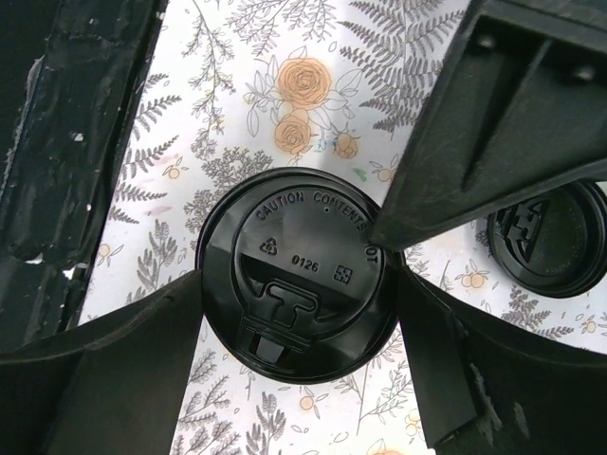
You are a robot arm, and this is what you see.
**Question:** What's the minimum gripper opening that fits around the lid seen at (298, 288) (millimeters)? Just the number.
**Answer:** 75

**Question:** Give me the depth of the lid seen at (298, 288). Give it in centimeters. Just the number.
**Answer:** 14.6

